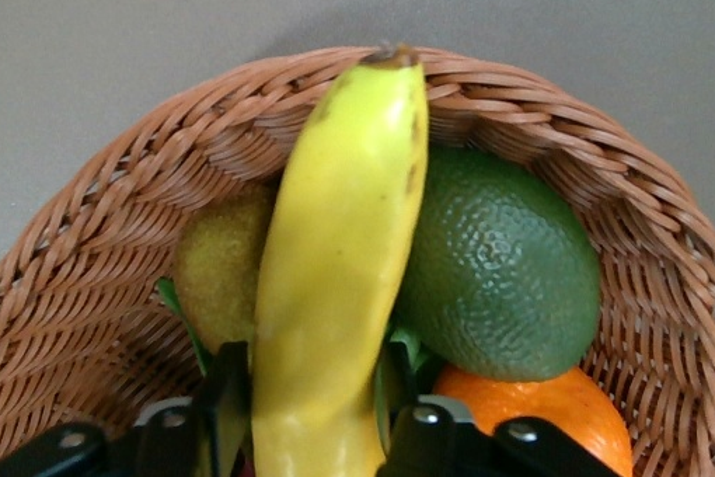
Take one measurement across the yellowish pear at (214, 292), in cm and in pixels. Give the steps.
Physical size ≈ 5.1 cm
Edges: (205, 349), (229, 199)
Apparent size = √((229 - 205)² + (349 - 199)²) = 152 px
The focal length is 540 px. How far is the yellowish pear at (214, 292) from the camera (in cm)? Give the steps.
Depth = focal length × physical size / apparent size = 540 × 5.1 / 152 = 18.1 cm
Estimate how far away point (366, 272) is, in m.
0.131
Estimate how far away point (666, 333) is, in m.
0.180
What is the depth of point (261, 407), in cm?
14.4
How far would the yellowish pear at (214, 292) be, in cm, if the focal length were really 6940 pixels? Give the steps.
Depth = focal length × physical size / apparent size = 6940 × 5.1 / 152 = 232.9 cm
